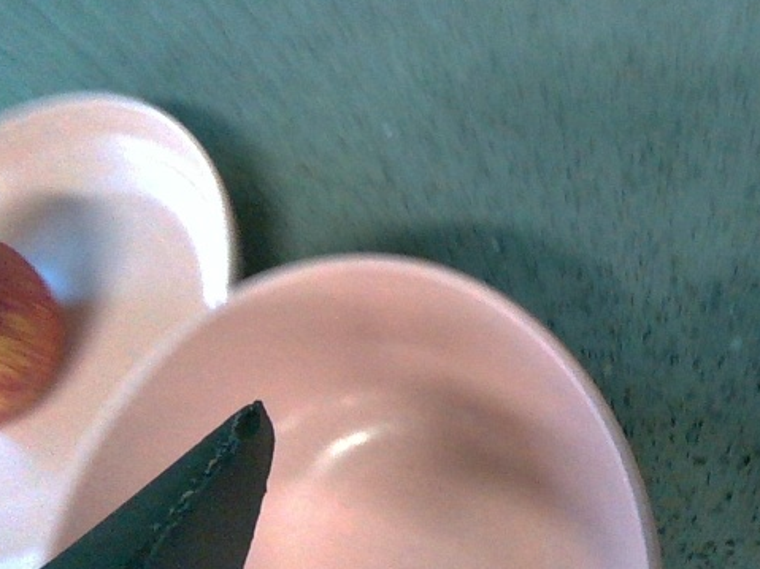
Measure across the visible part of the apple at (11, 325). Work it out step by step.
Physical span ≈ 5.9 cm
Edges: (11, 248), (11, 420)
Apparent span = 420 − 248 = 172 px
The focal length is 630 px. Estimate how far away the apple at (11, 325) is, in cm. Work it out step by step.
Depth = focal length × physical span / apparent span = 630 × 5.9 / 172 = 21.6 cm
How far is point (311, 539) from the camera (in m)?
0.183
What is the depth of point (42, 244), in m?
0.265
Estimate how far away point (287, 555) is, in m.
0.183
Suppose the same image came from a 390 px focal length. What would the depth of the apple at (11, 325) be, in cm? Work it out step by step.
Depth = focal length × physical span / apparent span = 390 × 5.9 / 172 = 13.4 cm
